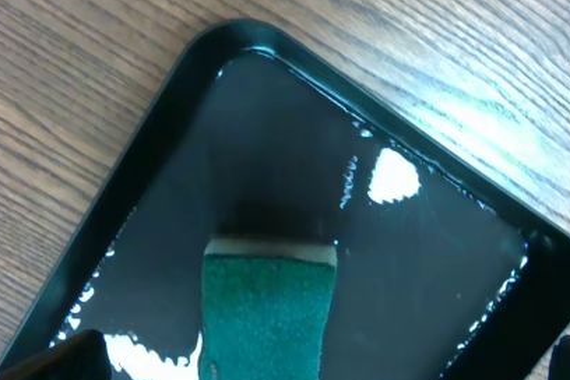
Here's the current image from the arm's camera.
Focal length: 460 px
fingertip closer (the black tray @ [270, 151] or the green sponge @ [267, 282]) ... the green sponge
